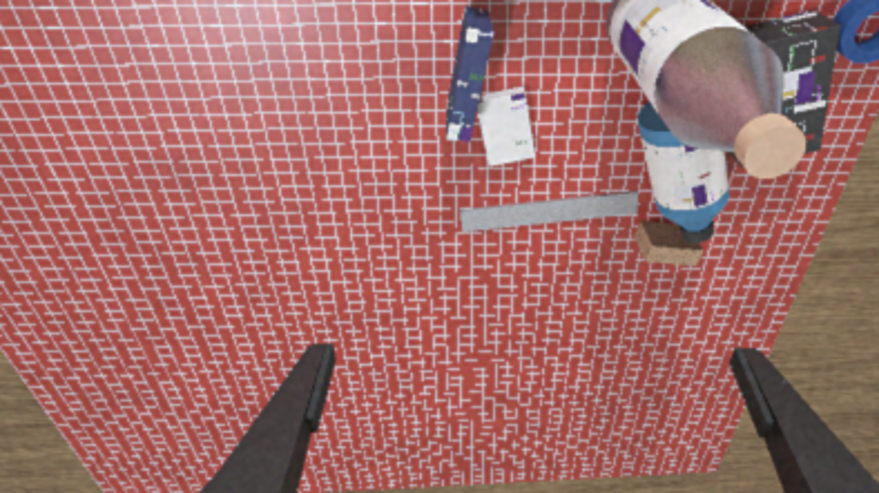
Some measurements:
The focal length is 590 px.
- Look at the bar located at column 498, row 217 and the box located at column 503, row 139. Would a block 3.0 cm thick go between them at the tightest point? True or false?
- true
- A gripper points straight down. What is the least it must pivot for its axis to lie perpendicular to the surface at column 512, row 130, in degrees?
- 0°
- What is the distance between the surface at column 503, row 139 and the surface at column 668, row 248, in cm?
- 19.1 cm
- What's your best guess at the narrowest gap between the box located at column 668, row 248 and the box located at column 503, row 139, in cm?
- 13.9 cm
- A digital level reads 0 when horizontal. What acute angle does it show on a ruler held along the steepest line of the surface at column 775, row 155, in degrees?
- 0°
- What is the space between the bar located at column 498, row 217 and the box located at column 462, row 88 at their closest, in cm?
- 10.0 cm
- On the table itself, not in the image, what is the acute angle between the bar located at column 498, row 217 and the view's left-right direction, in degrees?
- 7°
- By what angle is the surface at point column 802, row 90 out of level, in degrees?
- 0°
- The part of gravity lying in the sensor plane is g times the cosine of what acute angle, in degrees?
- 52°
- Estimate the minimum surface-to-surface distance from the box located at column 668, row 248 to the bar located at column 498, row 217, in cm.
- 1.3 cm
